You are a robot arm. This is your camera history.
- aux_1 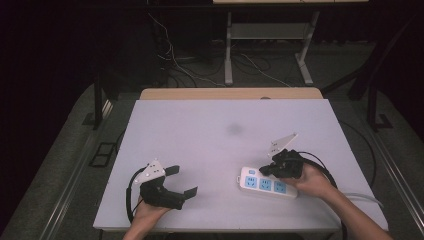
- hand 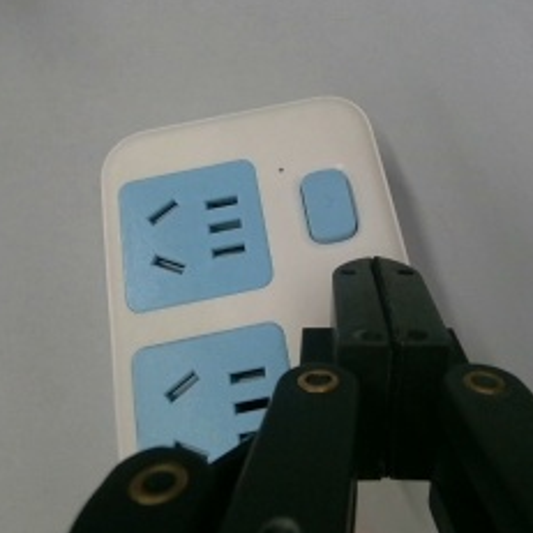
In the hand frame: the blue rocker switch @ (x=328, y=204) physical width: 11 millimetres
